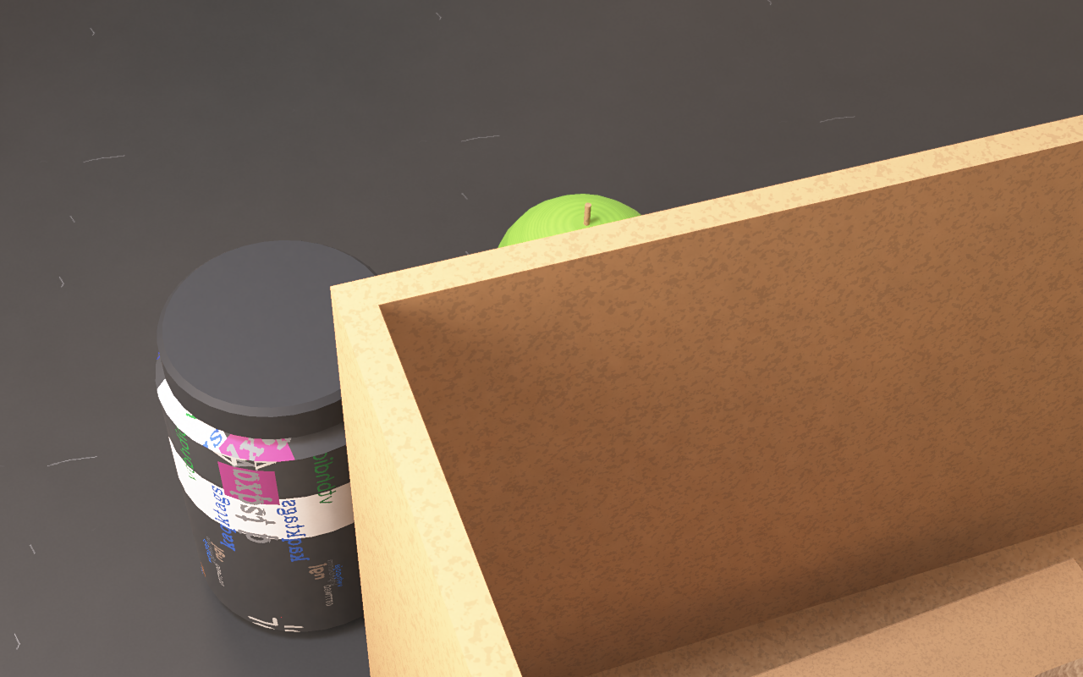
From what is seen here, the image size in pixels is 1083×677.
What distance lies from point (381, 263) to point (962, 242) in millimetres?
315

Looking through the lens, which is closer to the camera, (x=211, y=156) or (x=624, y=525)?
(x=624, y=525)

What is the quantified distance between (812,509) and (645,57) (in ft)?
1.125

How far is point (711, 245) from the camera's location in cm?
37.9

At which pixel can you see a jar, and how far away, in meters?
(264, 431), 0.453 meters

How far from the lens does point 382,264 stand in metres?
0.667

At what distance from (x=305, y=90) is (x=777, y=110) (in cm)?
23.7

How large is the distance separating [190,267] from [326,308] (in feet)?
0.678

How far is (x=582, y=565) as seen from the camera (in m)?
0.473

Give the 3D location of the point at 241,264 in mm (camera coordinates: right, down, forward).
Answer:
(-98, -24, 487)

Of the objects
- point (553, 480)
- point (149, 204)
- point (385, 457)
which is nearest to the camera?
point (385, 457)

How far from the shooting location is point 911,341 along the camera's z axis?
0.444 meters

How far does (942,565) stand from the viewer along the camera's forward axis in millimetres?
567

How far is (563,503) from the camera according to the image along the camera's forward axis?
443 millimetres

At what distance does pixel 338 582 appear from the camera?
51.7 cm

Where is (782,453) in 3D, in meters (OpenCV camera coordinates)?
(0.075, 0.036, 0.465)

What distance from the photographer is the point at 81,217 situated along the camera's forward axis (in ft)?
2.230

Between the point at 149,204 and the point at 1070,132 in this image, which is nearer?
the point at 1070,132
